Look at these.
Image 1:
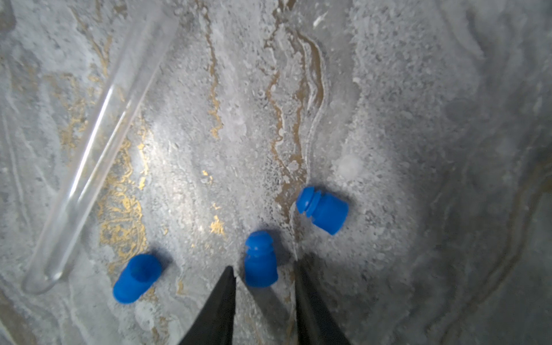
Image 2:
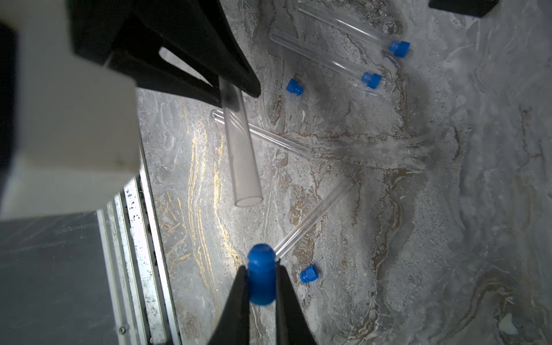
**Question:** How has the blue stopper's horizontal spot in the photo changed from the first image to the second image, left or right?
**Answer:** right

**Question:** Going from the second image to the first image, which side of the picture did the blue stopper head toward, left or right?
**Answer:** left

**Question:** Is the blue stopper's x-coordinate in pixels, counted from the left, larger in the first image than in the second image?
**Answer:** no

